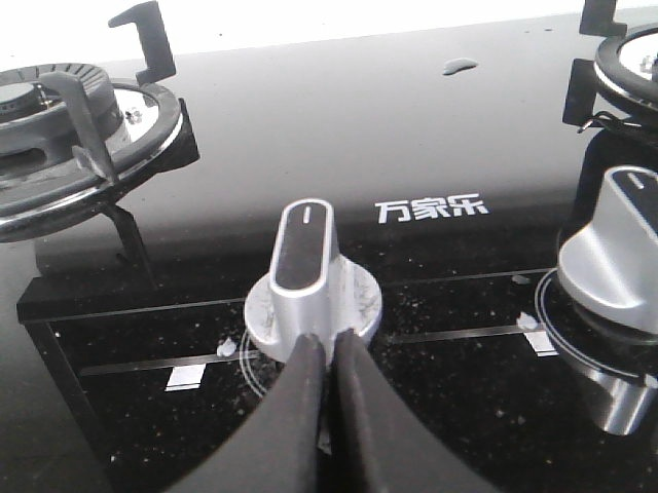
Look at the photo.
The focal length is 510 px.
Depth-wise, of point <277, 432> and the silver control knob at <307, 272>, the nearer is point <277, 432>.
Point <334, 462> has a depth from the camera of 0.100 m.
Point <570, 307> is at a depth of 0.173 m.
